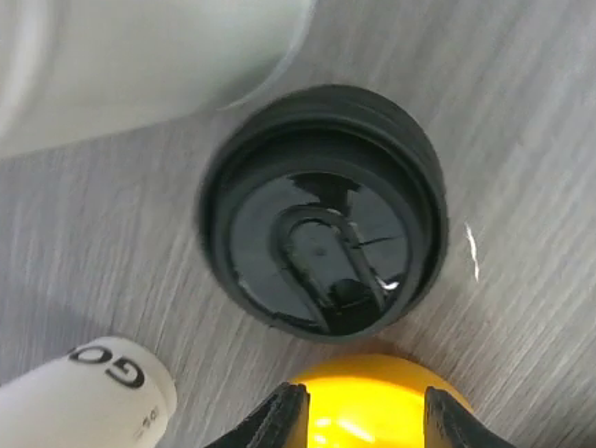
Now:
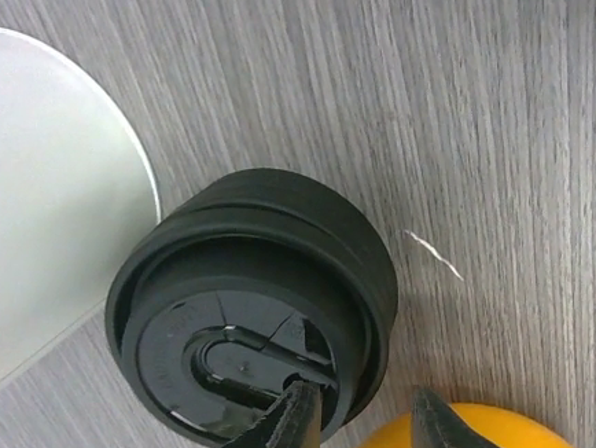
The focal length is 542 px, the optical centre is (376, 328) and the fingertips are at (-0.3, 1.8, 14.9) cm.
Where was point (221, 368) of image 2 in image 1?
[301, 245]
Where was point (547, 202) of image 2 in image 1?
[570, 266]
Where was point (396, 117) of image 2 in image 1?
[523, 145]
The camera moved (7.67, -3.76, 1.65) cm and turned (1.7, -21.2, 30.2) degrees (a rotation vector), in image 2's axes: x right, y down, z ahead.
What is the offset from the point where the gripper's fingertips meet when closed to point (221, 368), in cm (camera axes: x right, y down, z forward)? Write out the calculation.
Match in image 1: (301, 245)
Lens distortion: small
Corrected for the turn = (301, 245) rotated by (-1.7, 21.2, -30.2) degrees = (467, 257)
Disparity in x = 467 - 221 = 246 px
Pixels from centre = 467 - 376 = 91 px
Depth = (focal length * move right - pixels from centre * move ahead) / disparity = (542 * 7.67 - 91 * 1.65) / 246 = (4157.14 - 150.15) / 246 = 4006.99 / 246 = 16.3 cm
Right of the camera = (x - centre x) * depth / focal length = (221 - 376) * 16.3 / 542 = -4.7 cm
Down from the camera = (y - centre y) * depth / focal length = (368 - 328) * 16.3 / 542 = 1.2 cm
Offset = (right, down, depth) - fingertips = (-4.7, 1.2, 16.3) - (-0.3, 1.8, 14.9) = (-4.4, -0.6, 1.4) cm
Would the fingertips close on that exact spot? maybe
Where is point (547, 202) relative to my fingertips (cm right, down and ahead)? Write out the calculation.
Match in image 1: (570, 266)
Lens distortion: small
Corrected for the turn = (570, 266) rotated by (-1.7, 21.2, -30.2) degrees = (758, 103)
Disparity in x = 758 - 547 = 211 px
Pixels from centre = 758 - 376 = 382 px
Depth = (focal length * move right - pixels from centre * move ahead) / disparity = (542 * 7.67 - 382 * 1.65) / 211 = (4157.14 - 630.3) / 211 = 3526.84 / 211 = 16.7 cm
Right of the camera = (x - centre x) * depth / focal length = (547 - 376) * 16.7 / 542 = 5.3 cm
Down from the camera = (y - centre y) * depth / focal length = (202 - 328) * 16.7 / 542 = -3.9 cm
Offset = (right, down, depth) - fingertips = (5.3, -3.9, 16.7) - (-0.3, 1.8, 14.9) = (5.6, -5.7, 1.8) cm
Would the fingertips close on that exact spot? no
